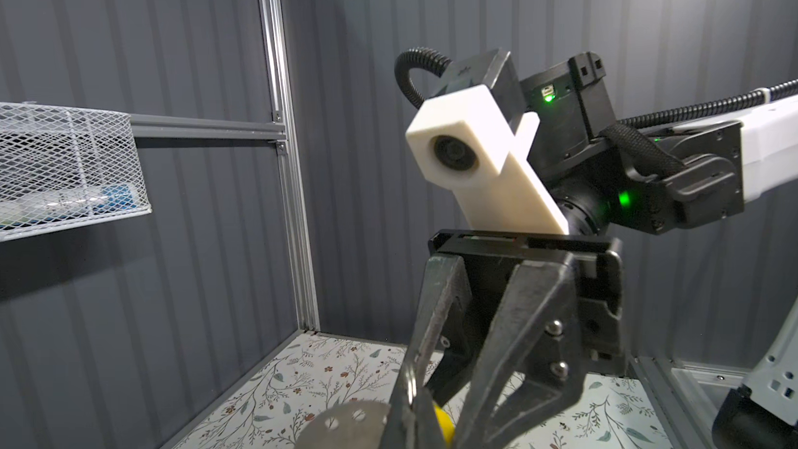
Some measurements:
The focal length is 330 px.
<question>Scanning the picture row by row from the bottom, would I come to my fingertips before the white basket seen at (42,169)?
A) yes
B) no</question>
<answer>A)</answer>
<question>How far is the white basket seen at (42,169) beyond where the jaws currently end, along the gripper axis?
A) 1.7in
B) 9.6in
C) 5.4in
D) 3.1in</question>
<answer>B)</answer>
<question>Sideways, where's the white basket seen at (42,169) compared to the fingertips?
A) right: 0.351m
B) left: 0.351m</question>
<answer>B)</answer>
